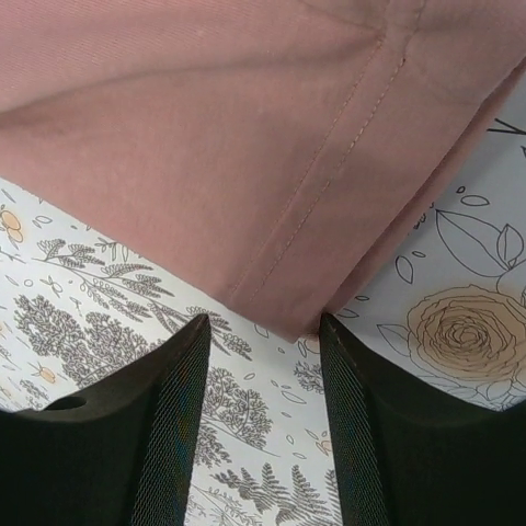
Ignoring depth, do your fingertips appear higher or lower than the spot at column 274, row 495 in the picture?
higher
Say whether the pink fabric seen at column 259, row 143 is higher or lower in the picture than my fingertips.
higher
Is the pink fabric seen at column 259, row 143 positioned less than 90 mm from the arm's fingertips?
yes
